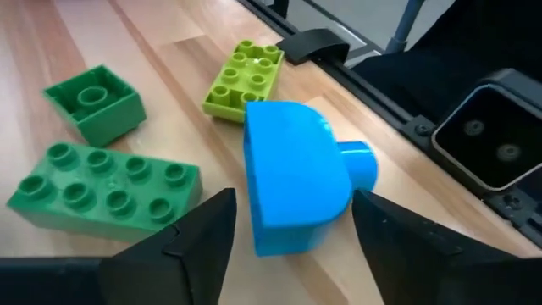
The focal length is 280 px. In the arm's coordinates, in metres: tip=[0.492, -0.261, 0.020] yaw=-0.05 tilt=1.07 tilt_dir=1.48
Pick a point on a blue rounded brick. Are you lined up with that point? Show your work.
Blue rounded brick: pixel (296, 178)
Spot straight below the gripper: (298, 202)
Gap right in the picture: about -0.002 m
Gap up in the picture: about 0.004 m
Picture right, in the arm's axes = (cos(yaw), sin(yaw)) = (cos(-0.05), sin(-0.05)) = (0.999, -0.050)
Picture up, in the arm's axes = (-sin(yaw), cos(yaw)) = (0.050, 0.999)
Move = gap right * picture right + gap up * picture up = -0.002 * (0.999, -0.050) + 0.004 * (0.050, 0.999) = (-0.002, 0.004) m
Target = tip + move = (0.492, -0.261) + (-0.002, 0.004) = (0.490, -0.257) m
Distance to move = sqrt((-0.002)^2 + 0.004^2) = 0.004 m
Lined up (within 0.02 m)? 0.004 < 0.02, so yes
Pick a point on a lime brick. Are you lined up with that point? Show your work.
Lime brick: pixel (244, 76)
Spot straight below the gripper: (298, 202)
Gap right in the picture: about -0.027 m
Gap up in the picture: about 0.083 m
Picture right, in the arm's axes = (cos(yaw), sin(yaw)) = (cos(-0.05), sin(-0.05)) = (0.999, -0.050)
Picture up, in the arm's axes = (-sin(yaw), cos(yaw)) = (0.050, 0.999)
Move = gap right * picture right + gap up * picture up = -0.027 * (0.999, -0.050) + 0.083 * (0.050, 0.999) = (-0.023, 0.084) m
Target = tip + move = (0.492, -0.261) + (-0.023, 0.084) = (0.469, -0.177) m
Distance to move = sqrt((-0.023)^2 + 0.084^2) = 0.087 m
Lined up (within 0.02 m)? 0.087 >= 0.02, so no
